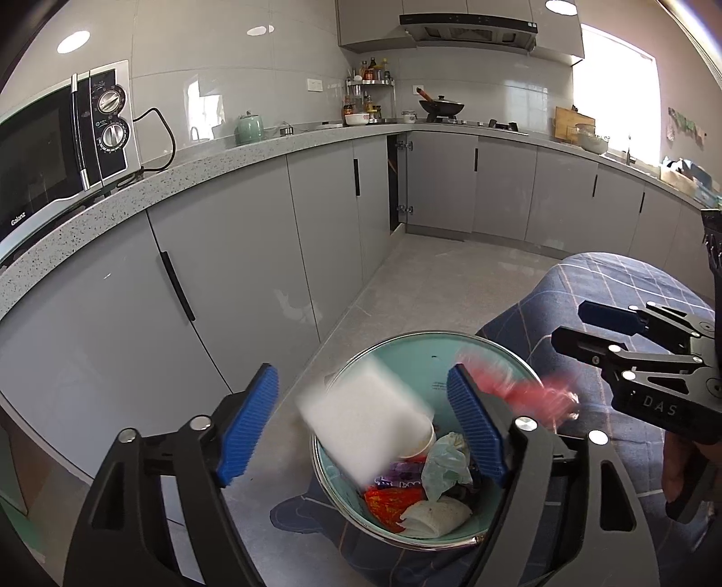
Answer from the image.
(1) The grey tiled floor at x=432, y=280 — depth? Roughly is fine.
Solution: approximately 146 centimeters
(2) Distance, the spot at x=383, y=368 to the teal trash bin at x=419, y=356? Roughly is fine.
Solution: approximately 4 centimeters
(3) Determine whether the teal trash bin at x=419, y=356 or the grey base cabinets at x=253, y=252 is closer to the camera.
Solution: the teal trash bin
